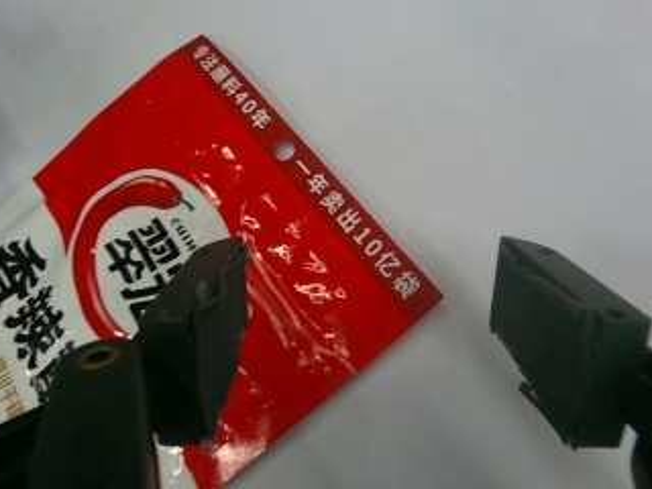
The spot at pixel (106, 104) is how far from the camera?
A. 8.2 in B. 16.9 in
A
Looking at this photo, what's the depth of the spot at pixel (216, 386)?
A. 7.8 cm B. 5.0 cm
A
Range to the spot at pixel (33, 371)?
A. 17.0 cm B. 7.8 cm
A
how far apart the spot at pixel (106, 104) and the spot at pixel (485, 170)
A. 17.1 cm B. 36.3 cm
A
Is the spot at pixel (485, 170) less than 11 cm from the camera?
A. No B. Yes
A
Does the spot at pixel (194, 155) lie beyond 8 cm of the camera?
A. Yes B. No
A
